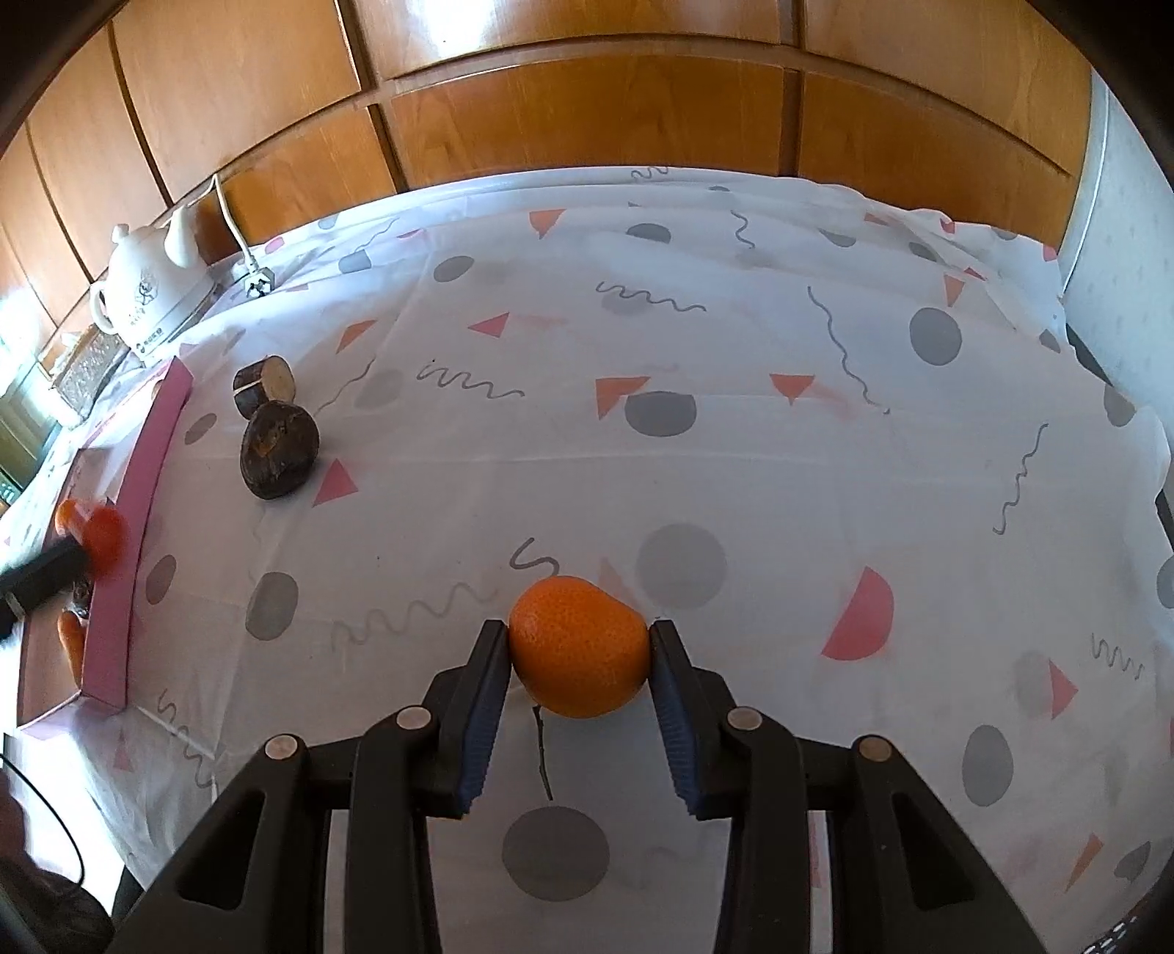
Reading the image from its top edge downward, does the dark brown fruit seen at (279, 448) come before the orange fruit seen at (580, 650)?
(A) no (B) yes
B
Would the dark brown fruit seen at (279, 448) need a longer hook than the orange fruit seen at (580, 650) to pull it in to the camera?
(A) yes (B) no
A
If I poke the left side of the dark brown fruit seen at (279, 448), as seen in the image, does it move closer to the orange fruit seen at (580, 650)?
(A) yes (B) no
A
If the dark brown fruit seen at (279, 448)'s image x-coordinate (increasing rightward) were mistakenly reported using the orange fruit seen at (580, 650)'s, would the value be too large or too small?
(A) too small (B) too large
B
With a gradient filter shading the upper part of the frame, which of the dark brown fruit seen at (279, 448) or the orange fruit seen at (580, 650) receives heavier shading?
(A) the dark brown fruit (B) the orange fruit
A
